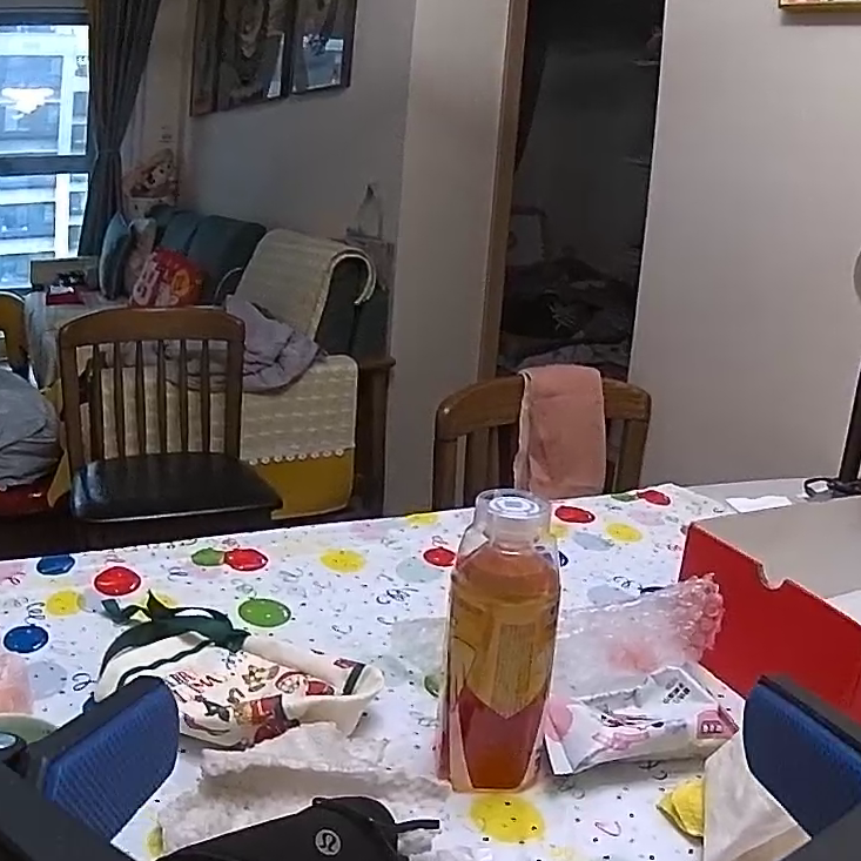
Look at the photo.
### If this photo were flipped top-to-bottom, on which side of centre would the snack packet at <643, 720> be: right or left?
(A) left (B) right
(B) right

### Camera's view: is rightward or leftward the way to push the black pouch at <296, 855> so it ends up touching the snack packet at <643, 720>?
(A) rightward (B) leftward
(A) rightward

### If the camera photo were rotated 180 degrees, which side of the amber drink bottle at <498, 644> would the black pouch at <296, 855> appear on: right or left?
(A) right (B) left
(A) right

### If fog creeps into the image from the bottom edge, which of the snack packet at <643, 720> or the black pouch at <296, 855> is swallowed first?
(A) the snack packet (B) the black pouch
(B) the black pouch

